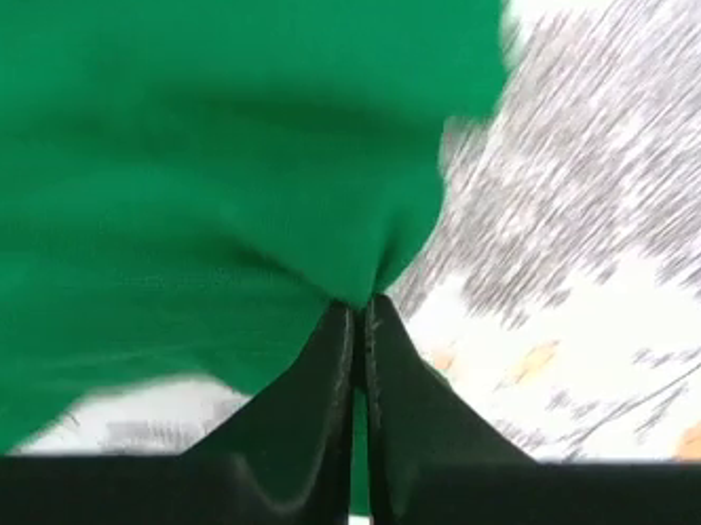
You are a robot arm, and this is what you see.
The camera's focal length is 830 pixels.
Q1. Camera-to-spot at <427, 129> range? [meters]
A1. Approximately 0.205 m.

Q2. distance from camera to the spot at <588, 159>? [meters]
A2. Approximately 0.219 m.

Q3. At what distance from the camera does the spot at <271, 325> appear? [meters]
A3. Approximately 0.212 m.

